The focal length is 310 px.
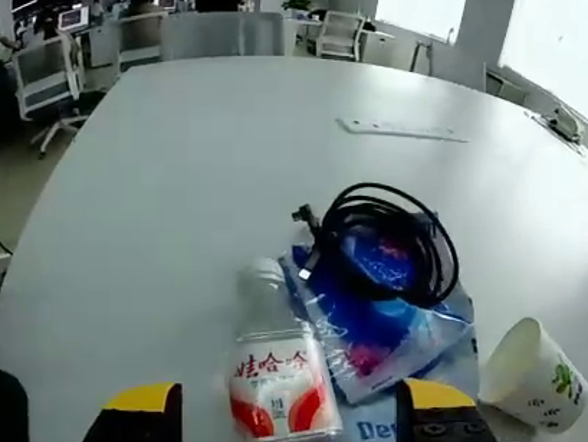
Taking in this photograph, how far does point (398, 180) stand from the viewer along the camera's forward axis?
37.1cm

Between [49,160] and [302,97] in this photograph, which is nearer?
[302,97]

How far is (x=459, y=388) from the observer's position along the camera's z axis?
16.7 centimetres

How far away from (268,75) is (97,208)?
55.5cm

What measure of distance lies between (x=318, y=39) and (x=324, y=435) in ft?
10.977

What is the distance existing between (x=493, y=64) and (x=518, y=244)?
289.2 cm

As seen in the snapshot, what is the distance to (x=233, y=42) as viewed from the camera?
2.907 ft

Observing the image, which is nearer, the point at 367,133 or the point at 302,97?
the point at 367,133

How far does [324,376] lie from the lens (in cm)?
13.0

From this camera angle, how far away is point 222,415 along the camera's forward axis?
15.0 centimetres

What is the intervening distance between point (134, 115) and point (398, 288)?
1.634 ft

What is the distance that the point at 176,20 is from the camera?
0.795 meters

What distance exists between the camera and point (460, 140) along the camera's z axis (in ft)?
1.766

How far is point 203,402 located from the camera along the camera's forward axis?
155 millimetres

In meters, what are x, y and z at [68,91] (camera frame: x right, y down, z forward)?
(-1.632, -1.007, 1.629)

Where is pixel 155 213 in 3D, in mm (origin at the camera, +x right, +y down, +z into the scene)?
(-135, -9, 277)

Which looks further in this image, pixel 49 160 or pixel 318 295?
pixel 49 160

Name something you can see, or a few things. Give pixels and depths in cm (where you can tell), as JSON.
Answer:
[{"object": "paper cup", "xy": [535, 373], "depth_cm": 12.5}, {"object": "clear water bottle", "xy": [283, 413]}, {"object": "white strip", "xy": [403, 128], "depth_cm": 51.8}, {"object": "white table", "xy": [178, 197], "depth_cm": 29.8}, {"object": "blue plastic bag", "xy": [388, 334], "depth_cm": 16.5}, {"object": "coiled black cable", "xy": [384, 233]}]
